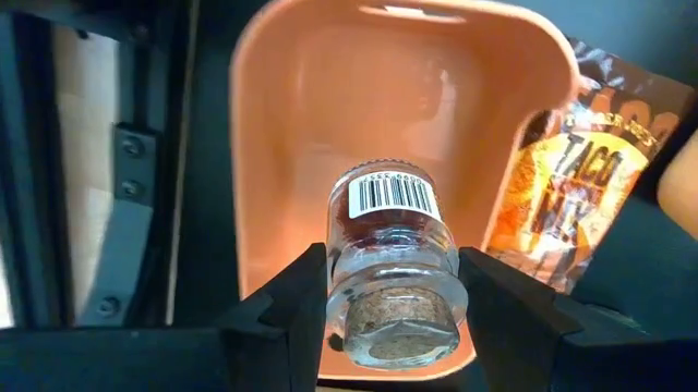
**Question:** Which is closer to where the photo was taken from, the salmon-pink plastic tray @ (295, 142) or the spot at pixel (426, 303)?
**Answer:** The spot at pixel (426, 303) is nearer the lens.

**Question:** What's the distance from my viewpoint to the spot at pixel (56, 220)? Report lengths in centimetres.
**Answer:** 18.2 cm.

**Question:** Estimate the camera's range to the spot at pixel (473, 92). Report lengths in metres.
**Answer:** Roughly 0.162 m.

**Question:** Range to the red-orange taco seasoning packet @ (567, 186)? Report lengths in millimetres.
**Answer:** 177 mm or so.

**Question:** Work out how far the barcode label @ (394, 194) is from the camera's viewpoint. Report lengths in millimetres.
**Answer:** Maybe 103 mm.

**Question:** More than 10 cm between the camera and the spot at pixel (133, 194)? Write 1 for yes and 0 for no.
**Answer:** 1

